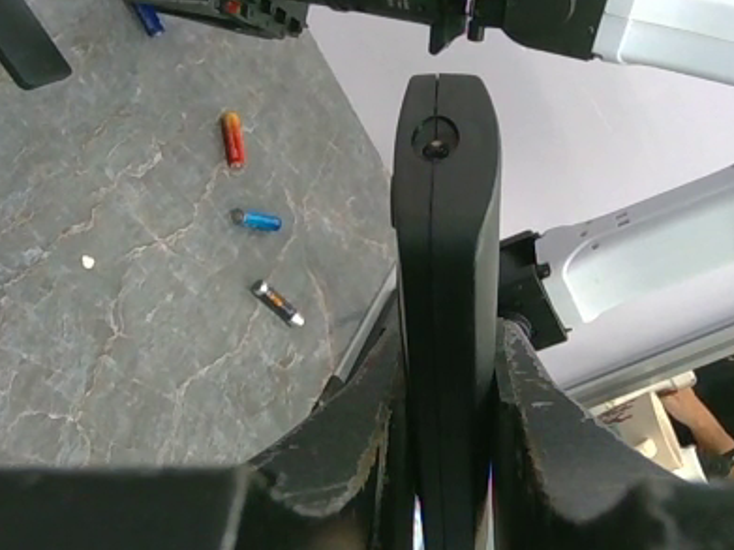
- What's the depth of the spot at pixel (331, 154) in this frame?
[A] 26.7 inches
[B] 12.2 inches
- A
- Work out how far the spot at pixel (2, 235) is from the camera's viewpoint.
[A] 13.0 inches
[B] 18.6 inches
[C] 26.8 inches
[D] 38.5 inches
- A
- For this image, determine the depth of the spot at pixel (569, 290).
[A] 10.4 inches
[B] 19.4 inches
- B
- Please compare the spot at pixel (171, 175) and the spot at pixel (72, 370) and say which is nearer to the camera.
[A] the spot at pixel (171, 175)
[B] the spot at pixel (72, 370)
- B
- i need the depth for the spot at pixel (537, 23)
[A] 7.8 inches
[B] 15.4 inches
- B
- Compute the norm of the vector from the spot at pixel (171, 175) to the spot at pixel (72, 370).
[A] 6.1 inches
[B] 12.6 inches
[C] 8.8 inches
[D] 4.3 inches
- A
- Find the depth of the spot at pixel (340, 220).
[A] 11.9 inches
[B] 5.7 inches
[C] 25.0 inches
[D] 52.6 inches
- C
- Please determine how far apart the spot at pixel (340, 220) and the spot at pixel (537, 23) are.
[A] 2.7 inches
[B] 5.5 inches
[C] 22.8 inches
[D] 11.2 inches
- D
